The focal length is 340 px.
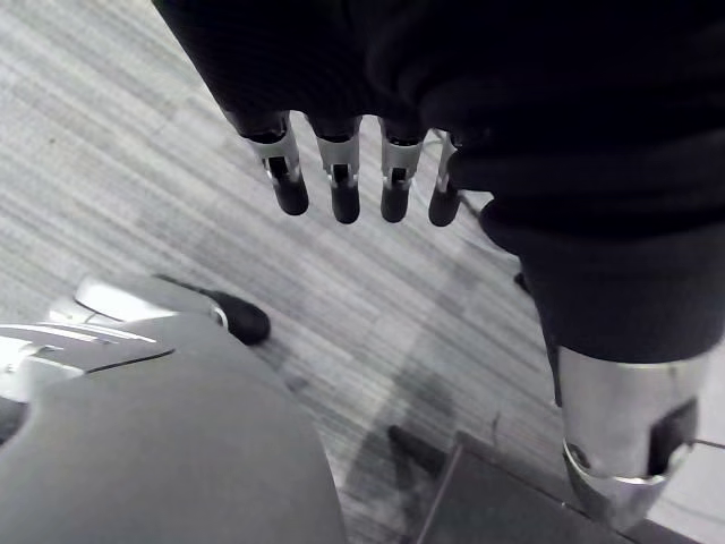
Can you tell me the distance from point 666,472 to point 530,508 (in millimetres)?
225

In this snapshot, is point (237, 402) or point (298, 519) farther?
point (237, 402)

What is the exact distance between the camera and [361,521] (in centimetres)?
59.2

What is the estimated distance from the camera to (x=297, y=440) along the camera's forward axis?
0.496ft

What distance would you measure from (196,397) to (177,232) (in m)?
0.499

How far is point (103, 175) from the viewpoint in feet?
1.714

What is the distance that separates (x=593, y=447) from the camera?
0.108m

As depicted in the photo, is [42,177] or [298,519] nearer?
[298,519]

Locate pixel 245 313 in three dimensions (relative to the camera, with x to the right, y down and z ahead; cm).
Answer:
(-21.0, 5.1, 55.6)

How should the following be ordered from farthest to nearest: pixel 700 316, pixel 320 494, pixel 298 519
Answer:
1. pixel 320 494
2. pixel 298 519
3. pixel 700 316

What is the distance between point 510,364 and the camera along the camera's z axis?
720 millimetres

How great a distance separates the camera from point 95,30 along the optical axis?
21.20 inches

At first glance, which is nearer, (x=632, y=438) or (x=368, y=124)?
(x=632, y=438)

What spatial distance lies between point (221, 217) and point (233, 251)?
61 mm

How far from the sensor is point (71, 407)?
107 mm

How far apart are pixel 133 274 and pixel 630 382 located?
2.010 ft

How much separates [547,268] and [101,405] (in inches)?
5.43

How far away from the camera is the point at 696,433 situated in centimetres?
9.6

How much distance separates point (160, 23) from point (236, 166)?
0.260 meters

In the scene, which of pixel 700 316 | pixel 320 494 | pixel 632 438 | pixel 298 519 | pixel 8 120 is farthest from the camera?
pixel 8 120

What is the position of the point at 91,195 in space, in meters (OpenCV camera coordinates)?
(-0.426, -0.129, 0.514)

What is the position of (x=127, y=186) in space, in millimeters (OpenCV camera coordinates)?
(-383, -148, 532)

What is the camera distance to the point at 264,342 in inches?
22.64
